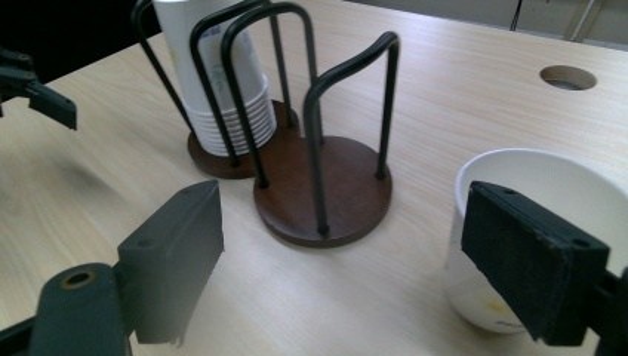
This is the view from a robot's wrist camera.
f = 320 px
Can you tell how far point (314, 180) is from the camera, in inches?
around 6.9 in
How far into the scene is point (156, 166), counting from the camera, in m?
around 0.299 m
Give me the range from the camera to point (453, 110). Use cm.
around 30.9 cm
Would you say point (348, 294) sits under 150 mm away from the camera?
no
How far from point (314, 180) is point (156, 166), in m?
around 0.192 m
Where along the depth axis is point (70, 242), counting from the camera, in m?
around 0.248 m
